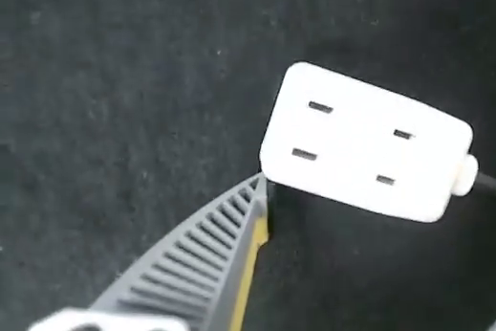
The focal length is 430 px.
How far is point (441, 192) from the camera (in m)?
0.109
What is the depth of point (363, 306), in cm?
13.5
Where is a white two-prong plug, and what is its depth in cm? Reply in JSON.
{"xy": [347, 141], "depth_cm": 10.5}
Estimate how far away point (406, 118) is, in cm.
10.5
